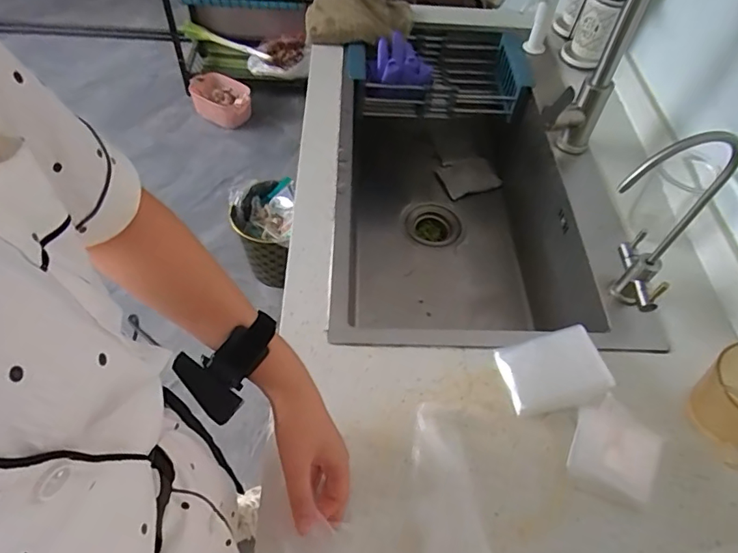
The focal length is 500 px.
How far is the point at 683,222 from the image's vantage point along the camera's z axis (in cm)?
57.1

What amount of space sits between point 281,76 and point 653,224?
1.62 m

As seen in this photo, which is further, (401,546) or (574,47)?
(574,47)

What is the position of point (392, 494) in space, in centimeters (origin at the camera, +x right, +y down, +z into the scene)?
(2.3, 21.7, 49.9)

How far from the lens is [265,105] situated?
6.676 feet

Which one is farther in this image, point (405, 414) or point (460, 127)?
point (460, 127)

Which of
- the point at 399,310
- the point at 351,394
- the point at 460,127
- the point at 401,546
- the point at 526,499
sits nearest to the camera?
the point at 401,546

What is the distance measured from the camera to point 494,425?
0.55 metres

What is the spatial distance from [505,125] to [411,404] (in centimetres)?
68.1

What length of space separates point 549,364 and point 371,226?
0.51 metres

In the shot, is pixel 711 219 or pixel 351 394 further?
pixel 711 219

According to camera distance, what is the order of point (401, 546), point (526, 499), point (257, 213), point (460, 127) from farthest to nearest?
point (257, 213) → point (460, 127) → point (526, 499) → point (401, 546)

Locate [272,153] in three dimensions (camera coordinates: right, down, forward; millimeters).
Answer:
(-355, -453, 1841)

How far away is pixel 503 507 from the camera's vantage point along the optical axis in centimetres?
50.5

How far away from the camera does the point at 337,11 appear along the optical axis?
1.00 metres

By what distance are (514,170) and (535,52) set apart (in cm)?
23.5

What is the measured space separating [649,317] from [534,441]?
24.5 centimetres

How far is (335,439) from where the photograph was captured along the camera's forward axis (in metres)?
0.45

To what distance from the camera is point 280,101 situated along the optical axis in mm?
2017

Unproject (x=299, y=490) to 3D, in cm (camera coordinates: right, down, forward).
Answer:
(-5.9, 18.1, 42.4)

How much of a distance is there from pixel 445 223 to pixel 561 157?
26.0cm

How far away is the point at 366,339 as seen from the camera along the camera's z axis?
610mm

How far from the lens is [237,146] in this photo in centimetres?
190.1
